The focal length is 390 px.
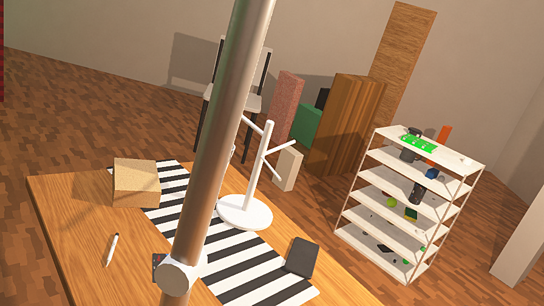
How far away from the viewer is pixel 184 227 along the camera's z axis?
0.559 m

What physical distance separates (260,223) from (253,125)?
0.259m

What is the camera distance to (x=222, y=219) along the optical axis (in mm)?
1021

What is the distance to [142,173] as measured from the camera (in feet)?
3.381

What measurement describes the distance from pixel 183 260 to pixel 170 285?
4.7 centimetres

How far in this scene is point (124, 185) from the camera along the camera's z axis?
959 mm

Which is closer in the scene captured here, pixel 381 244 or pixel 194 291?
pixel 194 291

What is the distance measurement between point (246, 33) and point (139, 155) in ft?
8.169

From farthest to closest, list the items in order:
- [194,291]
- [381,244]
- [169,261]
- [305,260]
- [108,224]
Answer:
[381,244] → [305,260] → [108,224] → [194,291] → [169,261]

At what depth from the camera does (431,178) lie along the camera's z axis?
216.3cm

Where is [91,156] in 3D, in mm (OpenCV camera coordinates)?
(-1182, 22, 2585)

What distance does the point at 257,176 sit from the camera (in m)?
1.024

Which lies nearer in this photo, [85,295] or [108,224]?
[85,295]

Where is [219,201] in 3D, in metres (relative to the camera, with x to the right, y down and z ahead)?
(-0.144, 0.132, 1.078)

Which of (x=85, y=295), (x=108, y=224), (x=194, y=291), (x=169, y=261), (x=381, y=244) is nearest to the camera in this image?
(x=169, y=261)

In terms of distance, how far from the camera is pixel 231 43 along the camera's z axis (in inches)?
17.90

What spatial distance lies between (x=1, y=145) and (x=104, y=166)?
2.009 feet

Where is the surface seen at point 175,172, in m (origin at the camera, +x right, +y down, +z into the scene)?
(-0.291, 0.057, 1.182)

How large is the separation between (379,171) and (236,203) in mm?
1582

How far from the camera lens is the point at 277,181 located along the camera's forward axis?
2.895 metres

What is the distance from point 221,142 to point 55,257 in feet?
1.655

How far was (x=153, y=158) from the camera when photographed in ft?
9.112
